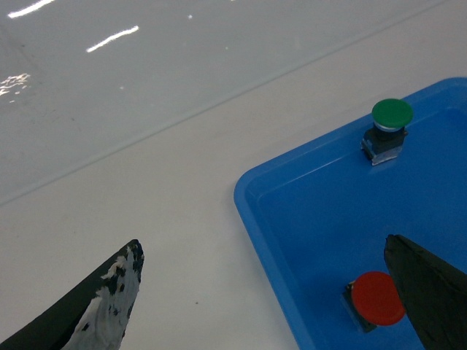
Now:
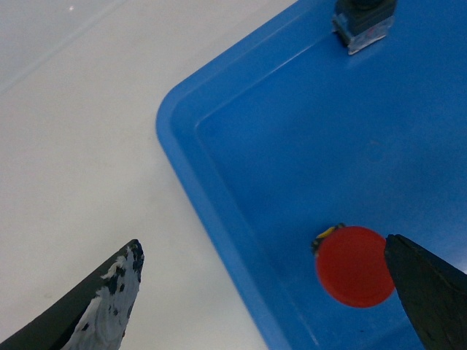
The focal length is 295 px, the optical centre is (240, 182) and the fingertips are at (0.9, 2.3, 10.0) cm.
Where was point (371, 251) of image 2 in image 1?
[390, 287]
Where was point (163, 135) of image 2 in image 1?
[238, 199]
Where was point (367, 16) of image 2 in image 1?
[385, 144]
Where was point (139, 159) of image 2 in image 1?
[211, 215]
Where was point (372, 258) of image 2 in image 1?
[391, 292]
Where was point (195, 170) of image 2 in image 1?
[260, 226]
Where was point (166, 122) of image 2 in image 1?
[242, 190]
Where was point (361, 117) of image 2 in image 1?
[379, 208]
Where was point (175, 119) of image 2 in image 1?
[248, 189]
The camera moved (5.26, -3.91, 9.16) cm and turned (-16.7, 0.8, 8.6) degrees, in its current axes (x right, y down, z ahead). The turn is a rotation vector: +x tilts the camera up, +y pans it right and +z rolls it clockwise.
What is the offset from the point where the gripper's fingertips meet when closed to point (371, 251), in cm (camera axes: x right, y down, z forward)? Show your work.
Match in image 1: (390, 287)
Lens distortion: small
Without the rotation = (390, 287) rotated by (16.7, -0.8, -8.6) degrees = (385, 175)
Parallax in y = 175 - 251 = -76 px
Pixels from centre = 175 - 182 = -7 px
Depth = (focal length · move down - pixels from centre · move ahead) / parallax = (295 · (-3.91) - (-7) · 9.16) / (-76) = (-1153.45 - (-64.12)) / (-76) = -1089.33 / (-76) = 14.3 cm
Right of the camera = (x - centre x) · depth / focal length = (371 - 240) · 14.3 / 295 = 6.4 cm
Down from the camera = (y - centre y) · depth / focal length = (251 - 182) · 14.3 / 295 = 3.3 cm
From the fingertips = (right, down, depth) - fingertips = (6.4, 3.3, 14.3) - (0.9, 2.3, 10.0) = (5.5, 1.0, 4.3) cm
Would the fingertips close on that exact spot? no
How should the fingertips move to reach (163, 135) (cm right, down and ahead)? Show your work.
Match in image 1: (238, 199)
Lens distortion: small
Without the rotation = (238, 199) rotated by (16.7, -0.8, -8.6) degrees = (230, 112)
Parallax in x = 230 - 163 = 67 px
Pixels from centre = 230 - 240 = -10 px
Depth = (focal length · move right - pixels from centre · move ahead) / parallax = (295 · 5.26 - (-10) · 9.16) / 67 = (1551.7 - (-91.6)) / 67 = 1643.3 / 67 = 24.5 cm
Right of the camera = (x - centre x) · depth / focal length = (163 - 240) · 24.5 / 295 = -6.4 cm
Down from the camera = (y - centre y) · depth / focal length = (135 - 182) · 24.5 / 295 = -3.9 cm
From the fingertips = (right, down, depth) - fingertips = (-6.4, -3.9, 24.5) - (0.9, 2.3, 10.0) = (-7.3, -6.2, 14.5) cm
Would the fingertips close on that exact spot? no
